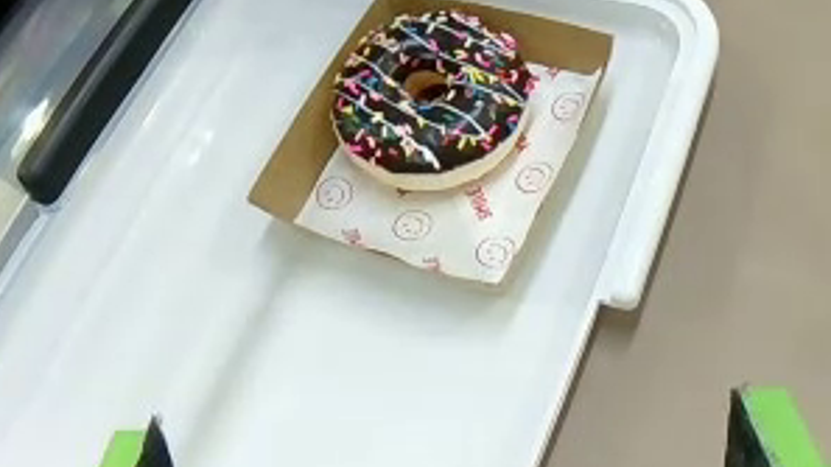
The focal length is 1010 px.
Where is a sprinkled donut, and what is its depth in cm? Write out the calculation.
Position in the image: (432, 93)
Opposite edges: (386, 179), (474, 17)
Span in pixels = √((474 − 386)² + (179 − 17)²) = 184 px
Actual span ≈ 9.1 cm
Depth = focal length × actual span / span in pixels = 1010 × 9.1 / 184 = 50.0 cm
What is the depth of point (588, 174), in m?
0.46
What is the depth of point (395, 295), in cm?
45.0
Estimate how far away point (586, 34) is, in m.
0.49
